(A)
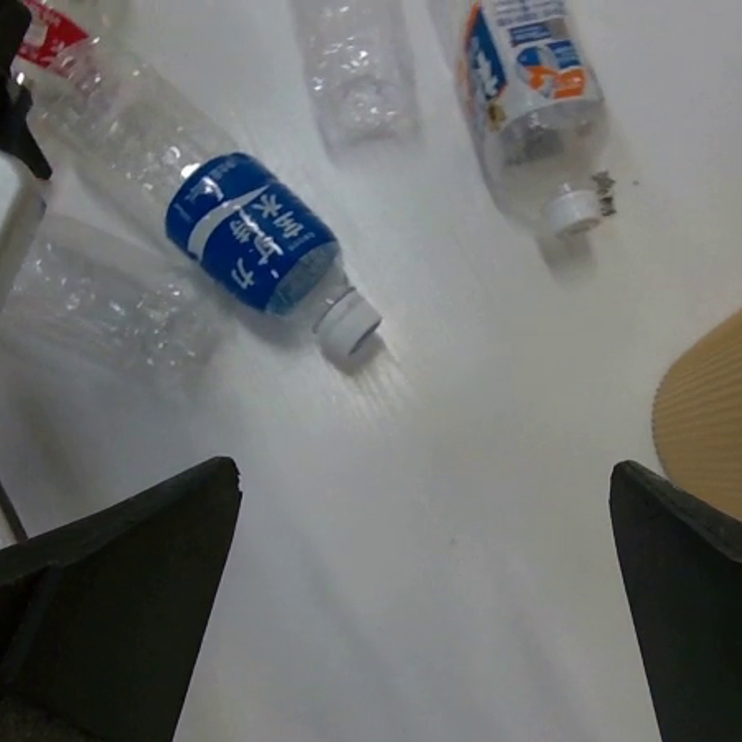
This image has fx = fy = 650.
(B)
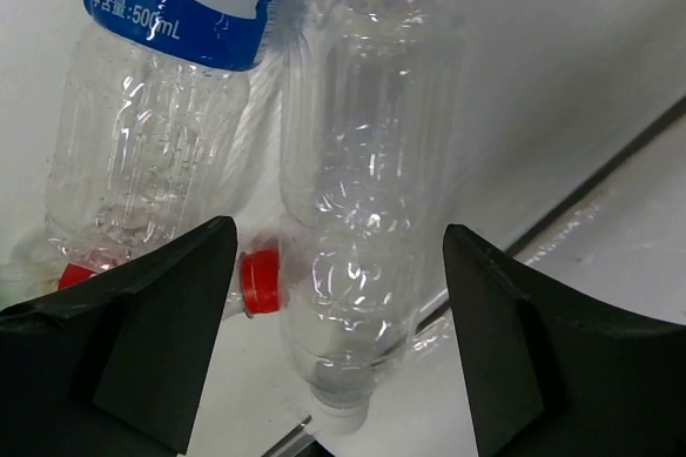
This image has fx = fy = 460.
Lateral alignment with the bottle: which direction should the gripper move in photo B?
left
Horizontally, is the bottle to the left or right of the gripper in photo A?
left
